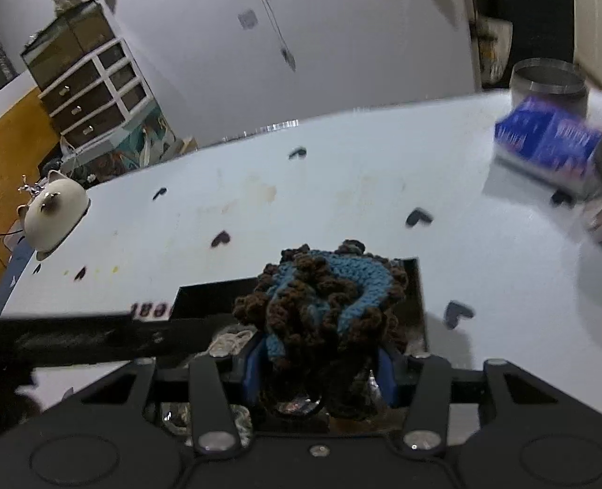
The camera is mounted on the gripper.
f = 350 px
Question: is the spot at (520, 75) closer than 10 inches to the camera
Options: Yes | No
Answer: No

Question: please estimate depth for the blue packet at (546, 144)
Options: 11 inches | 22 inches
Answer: 11 inches

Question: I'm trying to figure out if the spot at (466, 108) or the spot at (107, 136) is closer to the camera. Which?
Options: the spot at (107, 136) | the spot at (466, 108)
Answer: the spot at (466, 108)

